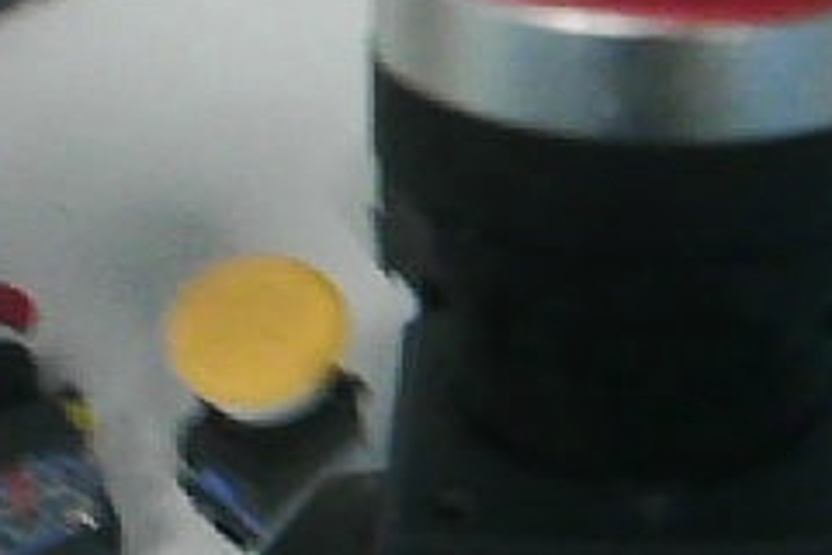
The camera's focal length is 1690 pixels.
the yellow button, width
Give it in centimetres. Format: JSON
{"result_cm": 3.9}
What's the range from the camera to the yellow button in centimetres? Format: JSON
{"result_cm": 37.5}
